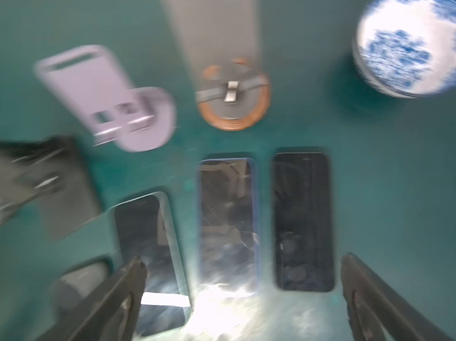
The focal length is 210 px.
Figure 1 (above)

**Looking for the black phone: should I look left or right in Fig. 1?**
right

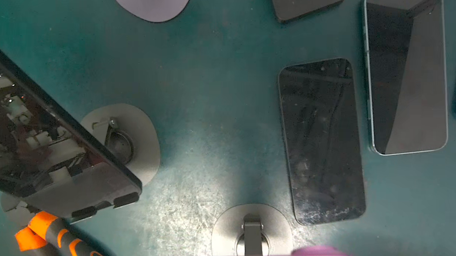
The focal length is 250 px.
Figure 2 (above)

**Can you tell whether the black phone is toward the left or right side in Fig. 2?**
right

